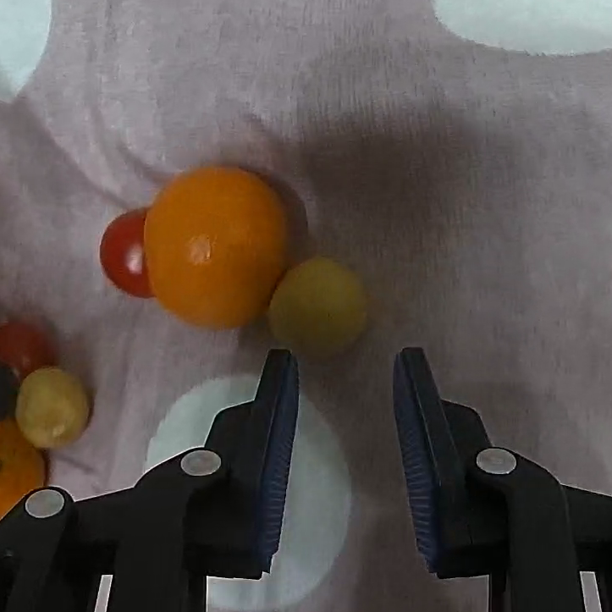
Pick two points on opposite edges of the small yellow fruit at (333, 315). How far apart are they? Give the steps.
True size ≈ 2.5 cm
Opposite edges: (276, 287), (365, 331)
Size in pixels = √((365 - 276)² + (331 - 287)²) = 99 px
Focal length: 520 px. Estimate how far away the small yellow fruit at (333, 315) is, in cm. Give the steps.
Depth = focal length · true size / size in pixels = 520 · 2.5 / 99 = 13.1 cm
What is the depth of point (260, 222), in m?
0.13
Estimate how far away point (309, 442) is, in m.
0.14
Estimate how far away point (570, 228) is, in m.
0.12
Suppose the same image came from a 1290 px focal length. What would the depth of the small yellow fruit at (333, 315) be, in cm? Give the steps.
Depth = focal length · true size / size in pixels = 1290 · 2.5 / 99 = 32.6 cm
